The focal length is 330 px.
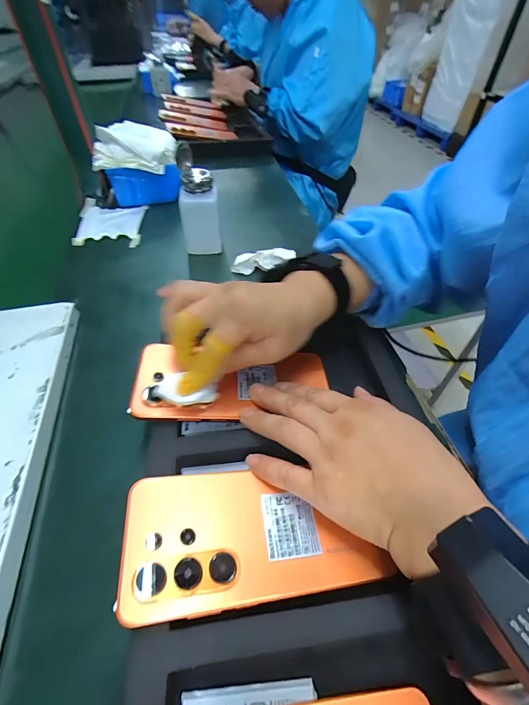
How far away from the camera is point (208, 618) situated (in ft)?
0.594

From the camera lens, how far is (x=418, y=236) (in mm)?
302

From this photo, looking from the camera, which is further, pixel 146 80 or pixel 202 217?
pixel 146 80

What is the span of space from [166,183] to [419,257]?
0.450 meters

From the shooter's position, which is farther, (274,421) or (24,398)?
(24,398)

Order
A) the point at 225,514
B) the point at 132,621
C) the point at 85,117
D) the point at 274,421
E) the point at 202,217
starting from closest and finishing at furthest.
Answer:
the point at 132,621
the point at 225,514
the point at 274,421
the point at 202,217
the point at 85,117

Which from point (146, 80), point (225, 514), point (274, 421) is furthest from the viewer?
point (146, 80)

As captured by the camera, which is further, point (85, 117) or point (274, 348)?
point (85, 117)

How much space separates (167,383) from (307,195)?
0.961 meters

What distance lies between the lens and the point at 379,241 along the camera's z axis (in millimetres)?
285

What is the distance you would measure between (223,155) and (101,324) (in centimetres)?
55.3

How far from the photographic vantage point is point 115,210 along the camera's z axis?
556 millimetres

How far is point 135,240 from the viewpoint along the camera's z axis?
0.502 m

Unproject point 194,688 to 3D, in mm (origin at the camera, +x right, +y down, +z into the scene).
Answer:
(-38, 183, 178)

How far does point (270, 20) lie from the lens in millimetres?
928

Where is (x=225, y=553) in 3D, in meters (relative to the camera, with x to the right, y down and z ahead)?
(-0.023, 0.121, 0.197)

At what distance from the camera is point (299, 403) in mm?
246

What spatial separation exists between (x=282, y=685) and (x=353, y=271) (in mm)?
292

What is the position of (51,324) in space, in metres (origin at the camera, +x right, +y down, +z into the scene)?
(-0.226, -0.030, 0.346)

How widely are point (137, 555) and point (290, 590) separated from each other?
0.091 m

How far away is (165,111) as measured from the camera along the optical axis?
0.808 metres

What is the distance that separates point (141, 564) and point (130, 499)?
0.128ft

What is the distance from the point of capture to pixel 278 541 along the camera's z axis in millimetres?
208
